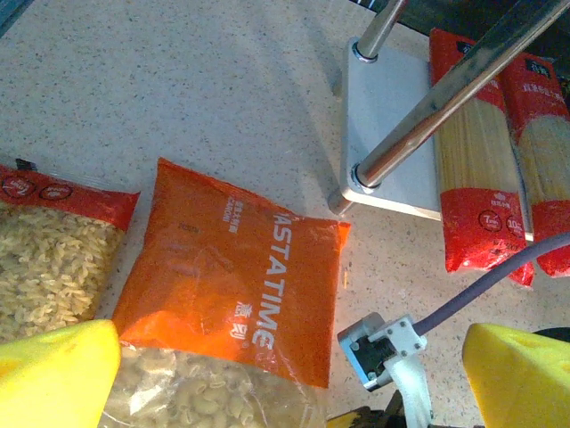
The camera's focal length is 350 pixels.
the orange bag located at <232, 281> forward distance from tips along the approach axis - 5.5 inches
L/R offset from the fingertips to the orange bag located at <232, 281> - left: 1.7 inches
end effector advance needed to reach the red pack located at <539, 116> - 12.8 inches
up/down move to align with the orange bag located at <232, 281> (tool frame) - down: 3.5 inches
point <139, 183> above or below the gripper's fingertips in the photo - above
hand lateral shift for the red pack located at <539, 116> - right: 10.8 inches
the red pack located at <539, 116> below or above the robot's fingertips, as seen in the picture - above
